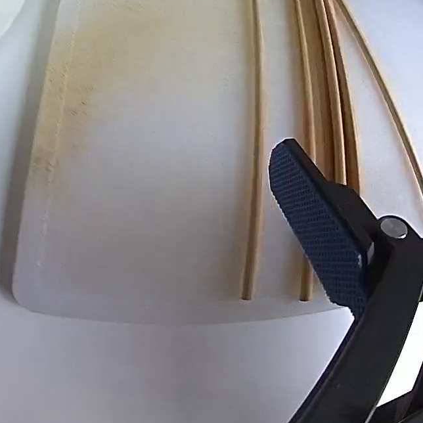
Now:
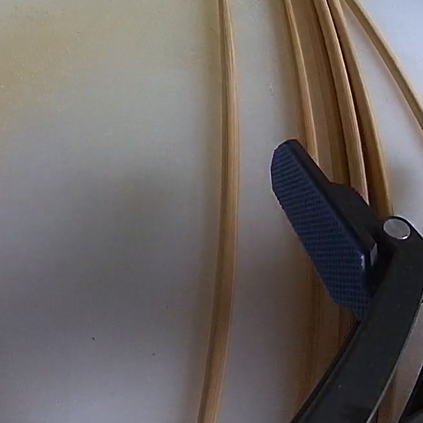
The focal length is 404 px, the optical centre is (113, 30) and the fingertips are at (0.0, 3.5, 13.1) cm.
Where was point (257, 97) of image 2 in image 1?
[277, 97]
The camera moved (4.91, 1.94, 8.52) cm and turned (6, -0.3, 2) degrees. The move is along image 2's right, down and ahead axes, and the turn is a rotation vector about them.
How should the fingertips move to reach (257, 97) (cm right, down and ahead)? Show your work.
In image 1: (277, 97)
Lens distortion: too large to triangulate
Depth by eye: about 16.2 cm
Right of the camera: about 6.1 cm
Down from the camera: about 2.8 cm
Offset = (right, down, depth) - fingertips = (6.1, 2.8, 16.2) - (0.0, 3.5, 13.1) = (6.1, -0.7, 3.1) cm
Between the fingers? no
